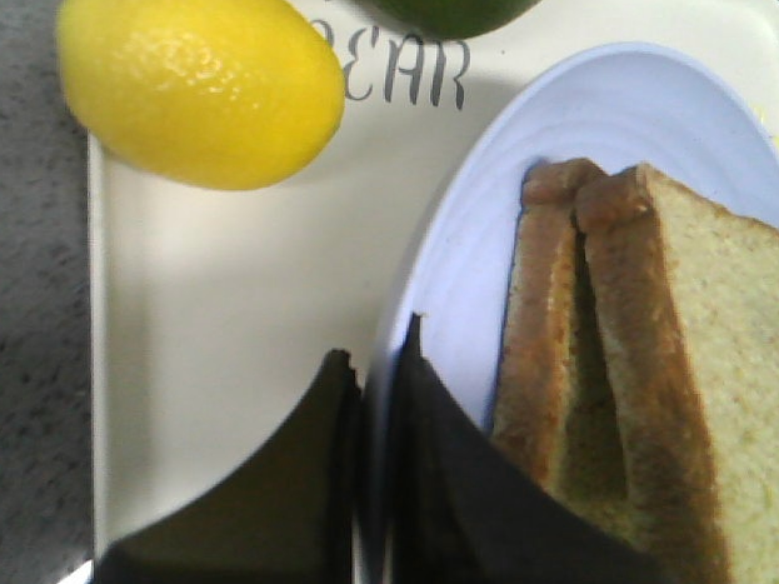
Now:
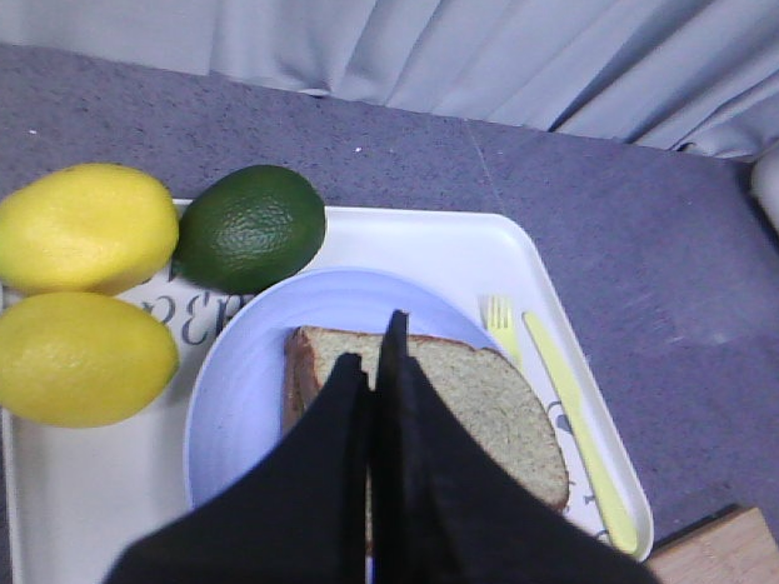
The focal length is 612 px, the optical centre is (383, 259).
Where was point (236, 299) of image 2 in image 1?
[414, 46]
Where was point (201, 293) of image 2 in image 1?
[369, 26]
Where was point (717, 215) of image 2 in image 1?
out of view
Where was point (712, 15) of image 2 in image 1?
out of view
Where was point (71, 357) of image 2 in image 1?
[205, 59]
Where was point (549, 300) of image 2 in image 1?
out of view
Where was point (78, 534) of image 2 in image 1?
[192, 335]
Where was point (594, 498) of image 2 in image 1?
out of view
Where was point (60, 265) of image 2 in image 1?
out of view
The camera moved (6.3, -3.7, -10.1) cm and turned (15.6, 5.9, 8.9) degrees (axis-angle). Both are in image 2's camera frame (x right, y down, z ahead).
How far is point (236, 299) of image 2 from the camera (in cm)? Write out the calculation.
Match in image 1: (414, 46)
Lens distortion: small
Without the rotation = (414, 46) rotated by (-15.6, -5.9, -8.9) degrees = (332, 223)
Parallax in x = 332 - 236 = 96 px
Pixels from centre = 332 - 383 = -51 px
Depth = (focal length * move right - pixels from centre * move ahead) / parallax = (612 * 6.3 - (-51) * (-10.1)) / 96 = (3855.6 - 515.1) / 96 = 3340.5 / 96 = 34.8 cm
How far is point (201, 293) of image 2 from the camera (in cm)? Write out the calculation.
Match in image 1: (369, 26)
Lens distortion: small
Without the rotation = (369, 26) rotated by (-15.6, -5.9, -8.9) degrees = (287, 210)
Parallax in x = 287 - 201 = 86 px
Pixels from centre = 287 - 383 = -96 px
Depth = (focal length * move right - pixels from centre * move ahead) / parallax = (612 * 6.3 - (-96) * (-10.1)) / 86 = (3855.6 - 969.6) / 86 = 2886 / 86 = 33.6 cm
